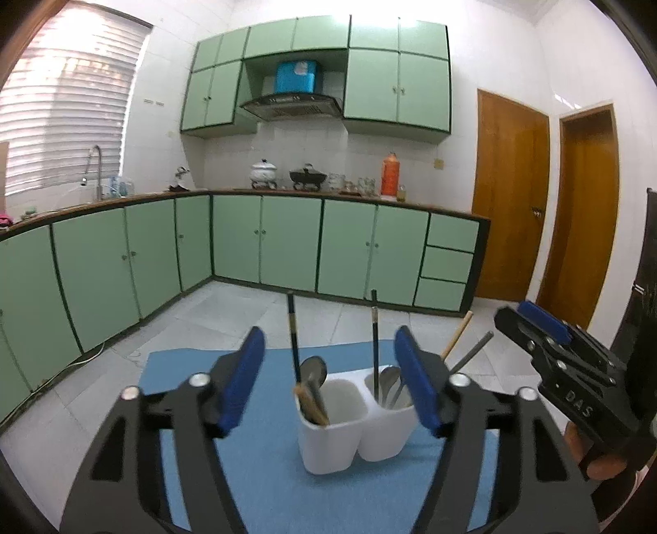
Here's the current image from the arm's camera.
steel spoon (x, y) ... (314, 372)
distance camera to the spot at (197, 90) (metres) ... 1.67
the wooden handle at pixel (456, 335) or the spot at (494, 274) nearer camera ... wooden handle at pixel (456, 335)
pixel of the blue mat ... (255, 468)
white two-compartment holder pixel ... (353, 427)
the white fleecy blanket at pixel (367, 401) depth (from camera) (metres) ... No white fleecy blanket in this image
